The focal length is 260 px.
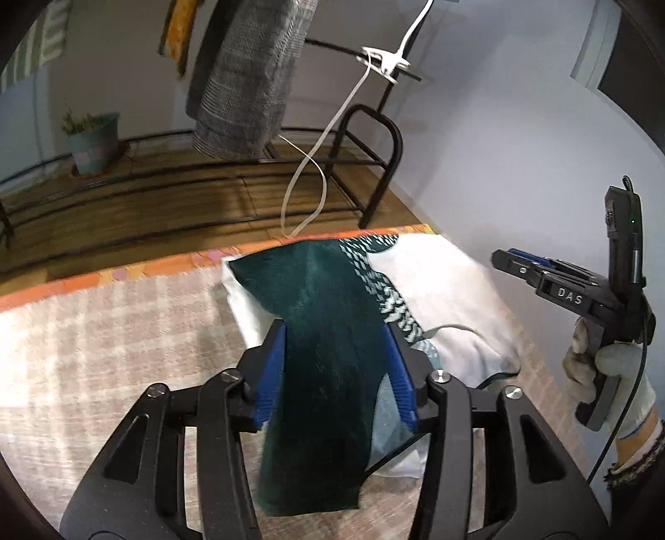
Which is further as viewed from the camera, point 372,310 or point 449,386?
point 372,310

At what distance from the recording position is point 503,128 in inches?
25.84

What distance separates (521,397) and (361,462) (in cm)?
11.3

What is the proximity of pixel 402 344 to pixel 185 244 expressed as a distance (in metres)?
0.700

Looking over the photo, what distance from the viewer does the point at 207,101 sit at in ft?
1.046

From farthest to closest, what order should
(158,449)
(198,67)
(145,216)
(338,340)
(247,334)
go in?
(145,216) → (198,67) → (247,334) → (338,340) → (158,449)

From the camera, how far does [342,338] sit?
17.1 cm

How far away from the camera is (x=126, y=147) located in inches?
18.27

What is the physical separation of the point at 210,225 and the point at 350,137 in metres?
0.581

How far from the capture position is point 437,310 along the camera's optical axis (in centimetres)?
23.6

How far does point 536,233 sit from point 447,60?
0.770 meters

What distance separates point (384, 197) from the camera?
44.95 inches

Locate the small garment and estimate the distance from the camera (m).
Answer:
(320, 316), 0.171 m

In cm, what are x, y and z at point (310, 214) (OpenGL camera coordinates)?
(-7.9, 17.0, -87.6)

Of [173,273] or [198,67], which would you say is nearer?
[173,273]

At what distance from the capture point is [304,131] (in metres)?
0.802

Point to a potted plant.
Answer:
(91, 141)

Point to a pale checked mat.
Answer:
(104, 332)

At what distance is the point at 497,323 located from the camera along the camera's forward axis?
265mm

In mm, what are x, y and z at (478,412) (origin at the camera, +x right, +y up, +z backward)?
(48, -49, -63)
